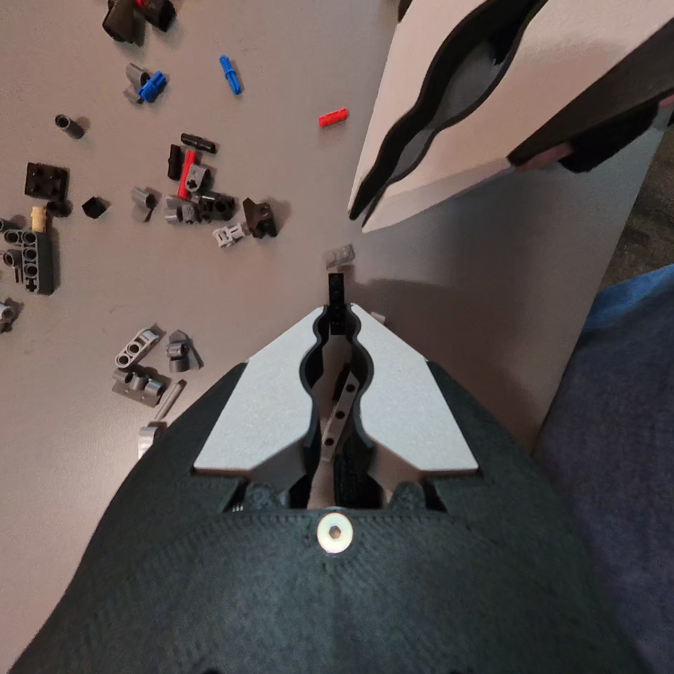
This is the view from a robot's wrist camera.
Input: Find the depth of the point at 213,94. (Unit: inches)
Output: The depth of the point at 213,94 is 5.9 in.
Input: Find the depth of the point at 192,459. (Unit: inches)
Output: The depth of the point at 192,459 is 2.6 in.
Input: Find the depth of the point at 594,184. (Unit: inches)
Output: The depth of the point at 594,184 is 6.5 in.
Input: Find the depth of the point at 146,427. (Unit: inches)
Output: The depth of the point at 146,427 is 6.0 in.
